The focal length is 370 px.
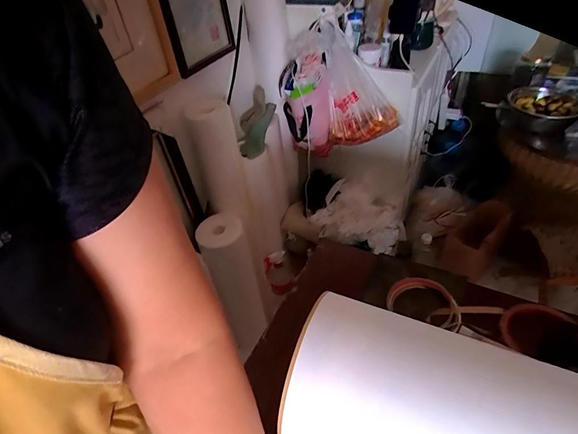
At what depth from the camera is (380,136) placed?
1.21 metres

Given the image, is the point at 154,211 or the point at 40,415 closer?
the point at 40,415

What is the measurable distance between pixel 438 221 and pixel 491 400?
1.24 metres

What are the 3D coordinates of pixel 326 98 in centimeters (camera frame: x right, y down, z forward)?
(11.8, -37.0, 115.0)

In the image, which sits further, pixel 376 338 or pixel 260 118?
pixel 260 118

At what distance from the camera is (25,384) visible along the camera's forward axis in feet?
0.53

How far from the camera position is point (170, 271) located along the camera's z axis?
0.798 ft

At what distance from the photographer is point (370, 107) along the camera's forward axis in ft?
3.61

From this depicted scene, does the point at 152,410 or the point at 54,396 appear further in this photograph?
the point at 152,410

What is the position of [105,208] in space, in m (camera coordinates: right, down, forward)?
(-0.100, -0.004, 0.199)

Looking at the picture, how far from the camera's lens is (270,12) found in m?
1.11

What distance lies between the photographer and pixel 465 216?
138.5 cm

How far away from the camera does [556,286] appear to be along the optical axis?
111.2 centimetres

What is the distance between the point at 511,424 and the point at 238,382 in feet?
0.71

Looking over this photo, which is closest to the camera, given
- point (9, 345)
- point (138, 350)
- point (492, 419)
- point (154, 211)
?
point (9, 345)

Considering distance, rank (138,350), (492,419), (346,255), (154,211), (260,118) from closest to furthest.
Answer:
(154,211)
(138,350)
(492,419)
(346,255)
(260,118)

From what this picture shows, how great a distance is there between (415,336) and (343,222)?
2.993 feet

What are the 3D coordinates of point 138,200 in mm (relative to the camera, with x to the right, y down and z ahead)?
(-88, -10, 215)

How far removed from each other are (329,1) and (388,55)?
0.891 ft

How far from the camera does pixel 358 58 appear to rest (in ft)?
3.86

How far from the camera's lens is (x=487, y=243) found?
127.9 centimetres

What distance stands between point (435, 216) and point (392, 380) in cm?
125.4

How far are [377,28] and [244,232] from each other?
0.90 metres
